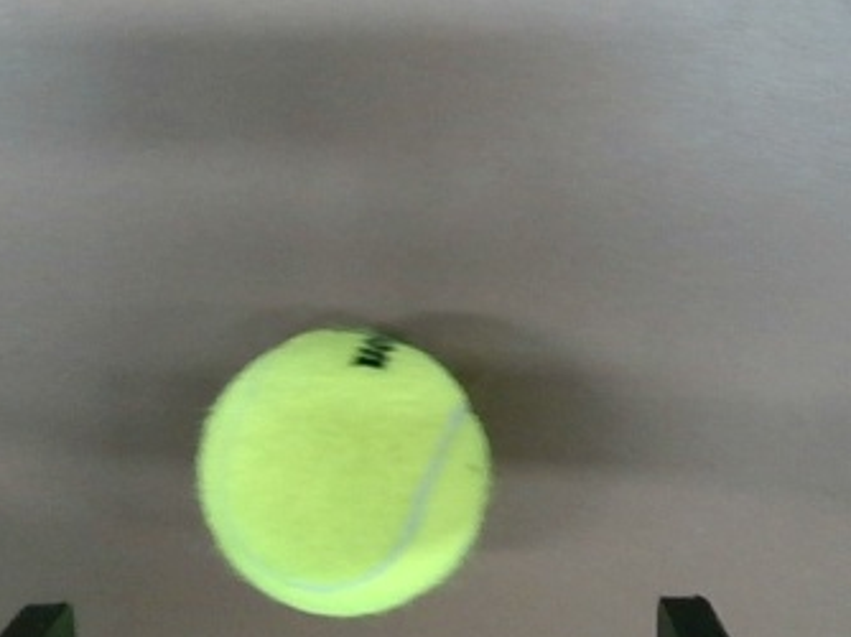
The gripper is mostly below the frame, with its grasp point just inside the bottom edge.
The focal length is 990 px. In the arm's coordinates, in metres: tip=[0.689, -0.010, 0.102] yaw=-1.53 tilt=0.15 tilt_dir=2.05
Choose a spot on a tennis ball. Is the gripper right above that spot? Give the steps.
Tennis ball: pixel (345, 452)
Where the gripper would land: (417, 488)
Offset right in the picture: about -0.016 m
Offset up in the picture: about 0.009 m
Picture right, in the arm's axes = (cos(yaw), sin(yaw)) = (cos(-1.53), sin(-1.53)) = (0.041, -0.999)
Picture up, in the arm's axes = (-sin(yaw), cos(yaw)) = (0.999, 0.041)
Move = offset right * picture right + offset up * picture up = -0.016 * (0.041, -0.999) + 0.009 * (0.999, 0.041) = (0.008, 0.016) m
Goal = tip + move = (0.689, -0.010) + (0.008, 0.016) = (0.697, 0.006) m
Length of the move = sqrt(0.008^2 + 0.016^2) = 0.018 m
Lined up (within 0.02 m)? 0.018 < 0.02, so yes
